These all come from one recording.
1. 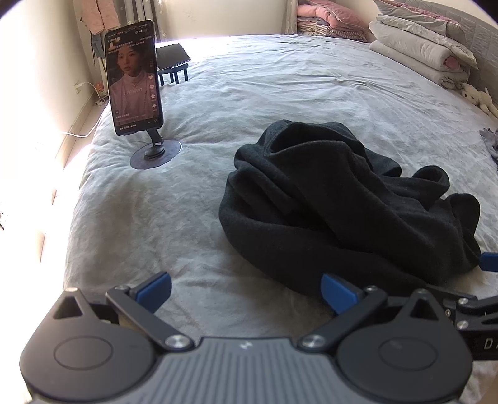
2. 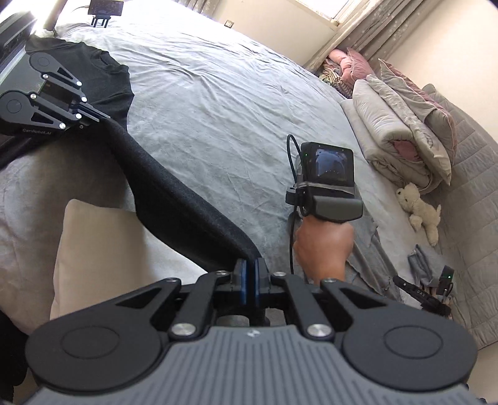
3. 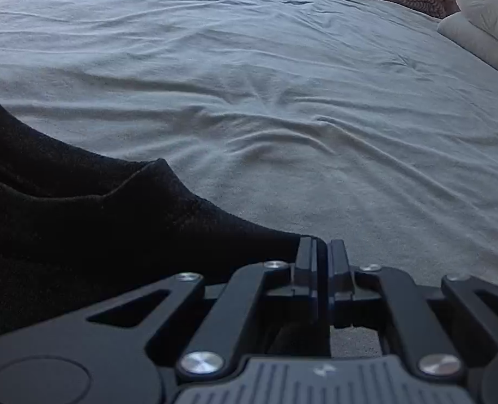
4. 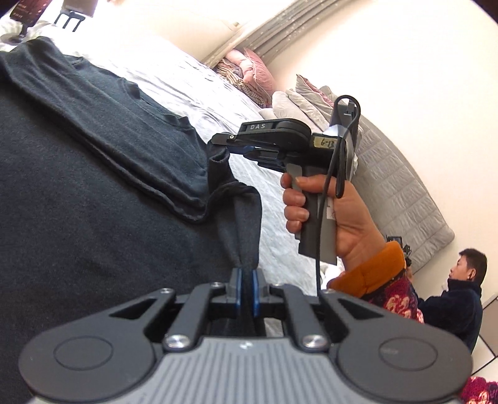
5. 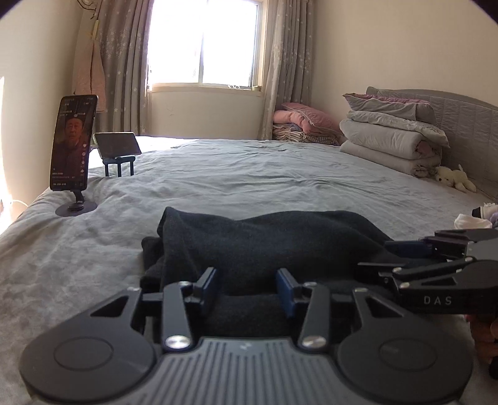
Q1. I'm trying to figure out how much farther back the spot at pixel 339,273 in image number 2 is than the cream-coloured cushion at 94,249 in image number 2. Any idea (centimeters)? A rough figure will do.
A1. 5

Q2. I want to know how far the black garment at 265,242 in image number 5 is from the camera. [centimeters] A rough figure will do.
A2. 20

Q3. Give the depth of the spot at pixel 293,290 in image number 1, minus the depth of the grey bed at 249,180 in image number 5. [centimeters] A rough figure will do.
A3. -35

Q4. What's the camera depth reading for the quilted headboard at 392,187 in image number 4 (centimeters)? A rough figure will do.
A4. 145

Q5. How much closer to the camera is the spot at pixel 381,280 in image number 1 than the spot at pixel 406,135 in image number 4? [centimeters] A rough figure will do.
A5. 131

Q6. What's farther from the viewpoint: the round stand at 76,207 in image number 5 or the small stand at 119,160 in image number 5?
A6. small stand

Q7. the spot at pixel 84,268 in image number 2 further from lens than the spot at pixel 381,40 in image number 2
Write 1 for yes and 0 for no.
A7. 0

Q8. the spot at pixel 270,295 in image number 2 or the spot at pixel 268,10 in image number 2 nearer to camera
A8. spot at pixel 270,295 in image number 2

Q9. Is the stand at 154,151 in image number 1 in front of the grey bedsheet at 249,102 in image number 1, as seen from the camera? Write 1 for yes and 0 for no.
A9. 1

